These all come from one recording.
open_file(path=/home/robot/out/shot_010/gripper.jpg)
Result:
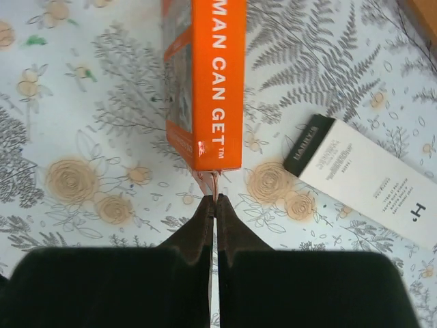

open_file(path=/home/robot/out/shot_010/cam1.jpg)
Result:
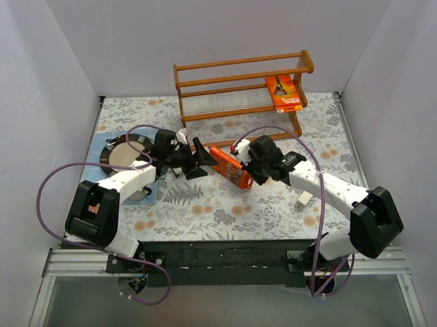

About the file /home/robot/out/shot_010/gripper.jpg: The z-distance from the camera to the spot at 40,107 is 0.203 m.
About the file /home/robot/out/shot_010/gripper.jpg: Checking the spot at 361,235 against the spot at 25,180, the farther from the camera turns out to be the spot at 361,235.
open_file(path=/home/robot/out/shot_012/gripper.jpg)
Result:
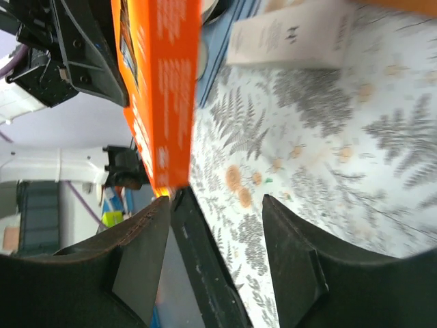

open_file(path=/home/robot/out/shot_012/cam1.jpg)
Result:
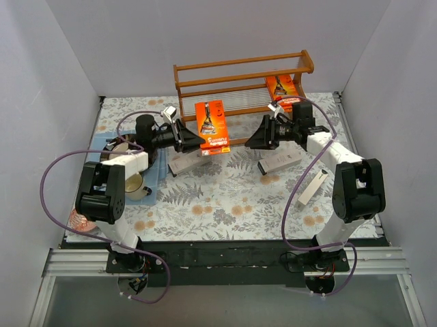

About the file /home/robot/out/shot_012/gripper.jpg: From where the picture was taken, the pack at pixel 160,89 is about 0.130 m away.
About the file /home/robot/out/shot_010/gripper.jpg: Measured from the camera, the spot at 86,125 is 0.211 m away.
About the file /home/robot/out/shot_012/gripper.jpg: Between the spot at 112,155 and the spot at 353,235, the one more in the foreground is the spot at 353,235.
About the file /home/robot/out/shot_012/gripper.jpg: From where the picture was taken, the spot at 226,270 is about 0.442 m away.
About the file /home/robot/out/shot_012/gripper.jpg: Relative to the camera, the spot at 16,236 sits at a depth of 2.197 m.
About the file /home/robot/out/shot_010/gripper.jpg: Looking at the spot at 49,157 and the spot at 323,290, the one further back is the spot at 49,157.
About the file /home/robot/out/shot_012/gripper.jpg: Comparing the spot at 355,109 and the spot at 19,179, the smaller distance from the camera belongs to the spot at 355,109.
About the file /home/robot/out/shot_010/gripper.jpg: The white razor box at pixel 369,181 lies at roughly 0.223 m from the camera.
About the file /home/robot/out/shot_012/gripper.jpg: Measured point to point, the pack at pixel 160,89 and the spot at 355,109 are 0.202 m apart.
